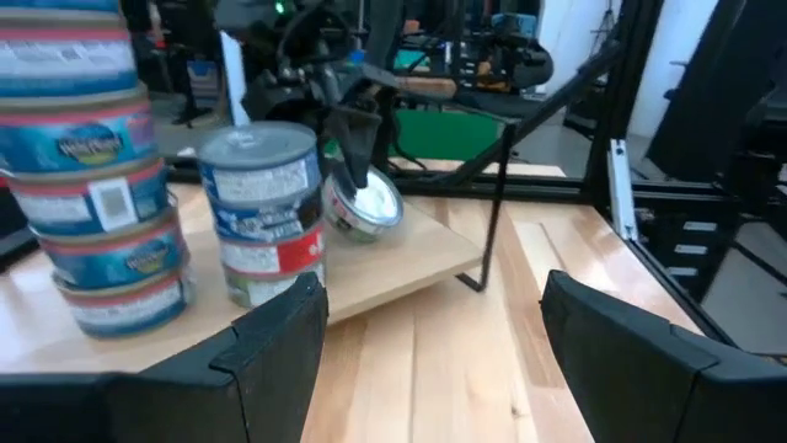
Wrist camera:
would moving the gripper left put more distance between it and the tuna tin at (105,260)?
A. No
B. Yes
A. No

Hey, the gripper's getting a bit close to the round blue-labelled tin at (91,203) — which way should it scoot sideways to back off?
A. right
B. left
A. right

Would going 6 centimetres forward take the gripper's fingertips beyond the tuna tin at (105,260)?
A. Yes
B. No
B. No

